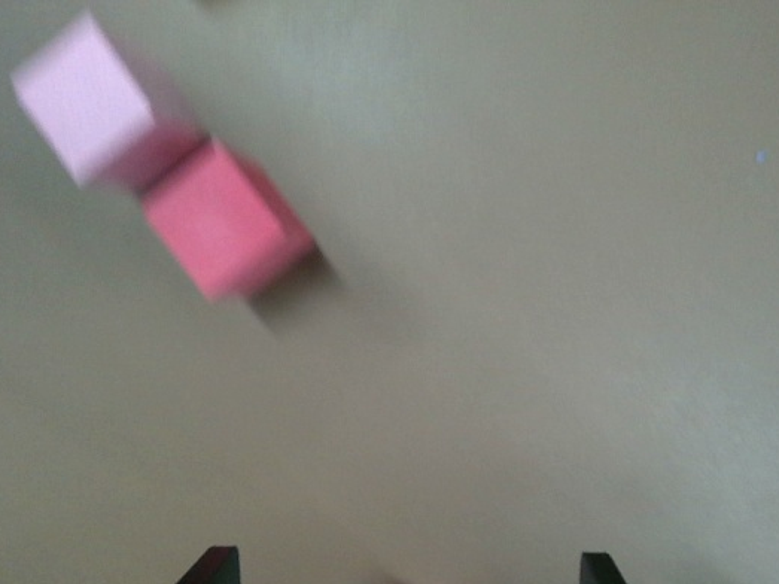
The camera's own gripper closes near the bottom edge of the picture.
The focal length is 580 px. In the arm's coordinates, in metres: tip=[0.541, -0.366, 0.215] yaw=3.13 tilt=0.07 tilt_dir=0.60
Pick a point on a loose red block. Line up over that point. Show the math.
Loose red block: pixel (227, 221)
Where the gripper would land: (450, 415)
Offset right in the image ≈ -0.116 m
Offset up in the image ≈ 0.123 m
Image right, in the arm's axes = (cos(yaw), sin(yaw)) = (cos(3.13), sin(3.13)) = (-1.000, 0.012)
Image up, in the arm's axes = (-sin(yaw), cos(yaw)) = (-0.012, -1.000)
Move = offset right · image right + offset up · image up = -0.116 · (-1.000, 0.012) + 0.123 · (-0.012, -1.000) = (0.115, -0.124) m
New position = tip + move = (0.541, -0.366) + (0.115, -0.124) = (0.656, -0.490) m
Distance to move = √(0.115² + (-0.124)²) = 0.169 m
Lined up before moving (within 0.02 m)? 0.169 ≥ 0.02, so no
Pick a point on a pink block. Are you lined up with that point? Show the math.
Pink block: pixel (94, 102)
Where the gripper would land: (450, 415)
Offset right in the image ≈ -0.185 m
Offset up in the image ≈ 0.188 m
Image right, in the arm's axes = (cos(yaw), sin(yaw)) = (cos(3.13), sin(3.13)) = (-1.000, 0.012)
Image up, in the arm's axes = (-sin(yaw), cos(yaw)) = (-0.012, -1.000)
Move = offset right · image right + offset up · image up = -0.185 · (-1.000, 0.012) + 0.188 · (-0.012, -1.000) = (0.183, -0.190) m
New position = tip + move = (0.541, -0.366) + (0.183, -0.190) = (0.724, -0.556) m
Distance to move = √(0.183² + (-0.190)²) = 0.264 m
Lined up (within 0.02 m)? 0.264 ≥ 0.02, so no
